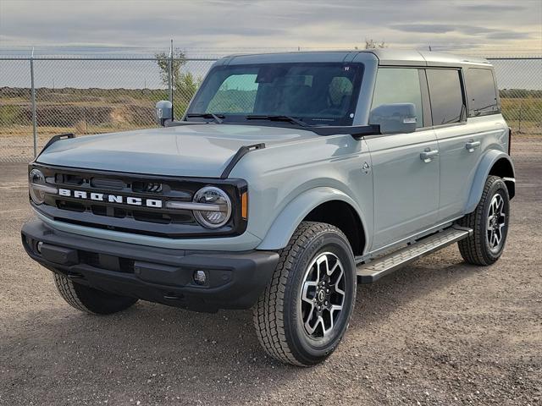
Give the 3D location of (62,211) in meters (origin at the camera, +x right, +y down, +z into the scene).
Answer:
(-1.32, 0.06, 4.19)

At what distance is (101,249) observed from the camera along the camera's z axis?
3.87m

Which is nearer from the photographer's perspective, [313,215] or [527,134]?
[313,215]

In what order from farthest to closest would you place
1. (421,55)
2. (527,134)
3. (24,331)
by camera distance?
(527,134) → (421,55) → (24,331)

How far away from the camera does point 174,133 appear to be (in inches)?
186

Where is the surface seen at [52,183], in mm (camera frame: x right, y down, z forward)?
(-1387, -121, 4207)

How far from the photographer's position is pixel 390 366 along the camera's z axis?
4.14 m

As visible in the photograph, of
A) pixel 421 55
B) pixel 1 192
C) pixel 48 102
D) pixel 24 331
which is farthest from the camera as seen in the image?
pixel 48 102

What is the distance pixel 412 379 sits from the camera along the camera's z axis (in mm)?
3953

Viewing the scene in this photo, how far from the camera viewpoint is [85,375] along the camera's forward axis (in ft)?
13.3

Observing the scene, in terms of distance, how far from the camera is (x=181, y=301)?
3760mm

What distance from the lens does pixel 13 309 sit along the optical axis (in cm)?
523

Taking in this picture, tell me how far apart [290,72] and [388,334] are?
2121mm

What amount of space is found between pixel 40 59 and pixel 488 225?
413 inches

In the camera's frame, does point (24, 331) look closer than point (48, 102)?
Yes

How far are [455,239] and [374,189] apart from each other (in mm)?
1467

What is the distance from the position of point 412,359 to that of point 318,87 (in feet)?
6.83

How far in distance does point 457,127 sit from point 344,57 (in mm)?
1458

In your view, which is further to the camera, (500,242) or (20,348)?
(500,242)

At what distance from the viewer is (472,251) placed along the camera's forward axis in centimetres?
632

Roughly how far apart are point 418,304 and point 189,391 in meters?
2.28

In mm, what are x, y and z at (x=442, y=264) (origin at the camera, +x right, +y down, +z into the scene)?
(1725, 618, 6652)

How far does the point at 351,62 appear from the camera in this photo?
16.4ft
